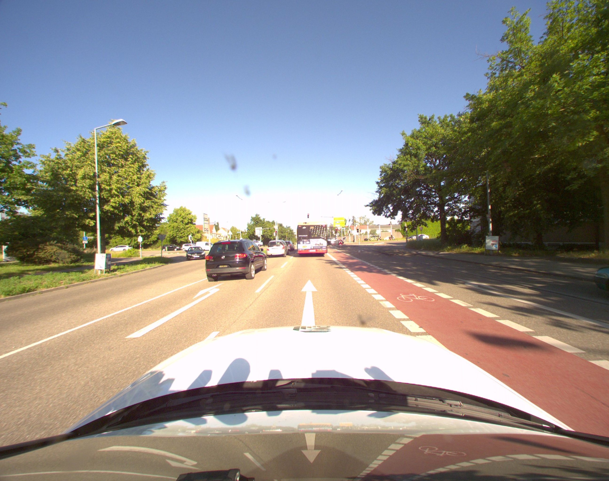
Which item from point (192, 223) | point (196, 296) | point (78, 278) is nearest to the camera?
point (196, 296)

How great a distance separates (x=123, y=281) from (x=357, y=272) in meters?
11.2

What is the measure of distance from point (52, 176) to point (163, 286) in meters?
10.3

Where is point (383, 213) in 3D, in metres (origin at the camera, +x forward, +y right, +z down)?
(23.79, 7.81, -2.62)

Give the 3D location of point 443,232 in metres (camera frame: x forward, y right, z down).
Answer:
(21.09, 12.45, -0.65)

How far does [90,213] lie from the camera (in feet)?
42.7

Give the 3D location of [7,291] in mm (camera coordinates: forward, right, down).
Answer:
(7967, -10524, 1792)

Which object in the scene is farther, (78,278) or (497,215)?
(497,215)

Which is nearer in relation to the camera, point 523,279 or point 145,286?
point 523,279

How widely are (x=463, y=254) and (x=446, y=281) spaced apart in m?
9.41

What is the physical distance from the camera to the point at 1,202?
13.3m

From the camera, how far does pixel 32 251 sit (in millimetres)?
17238

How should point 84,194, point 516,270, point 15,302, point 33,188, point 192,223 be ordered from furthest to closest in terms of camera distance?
point 192,223, point 33,188, point 84,194, point 516,270, point 15,302

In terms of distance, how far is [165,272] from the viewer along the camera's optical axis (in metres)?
14.0

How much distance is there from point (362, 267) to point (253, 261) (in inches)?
229

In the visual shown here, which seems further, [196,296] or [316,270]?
[316,270]

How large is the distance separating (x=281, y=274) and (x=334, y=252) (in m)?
14.5

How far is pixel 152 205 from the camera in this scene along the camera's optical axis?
15786 mm

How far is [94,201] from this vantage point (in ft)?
45.2

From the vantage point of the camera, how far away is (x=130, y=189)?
14.9 metres

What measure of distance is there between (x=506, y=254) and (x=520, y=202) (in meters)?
4.10

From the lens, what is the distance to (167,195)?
53.6 feet

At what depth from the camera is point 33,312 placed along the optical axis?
6.09 metres
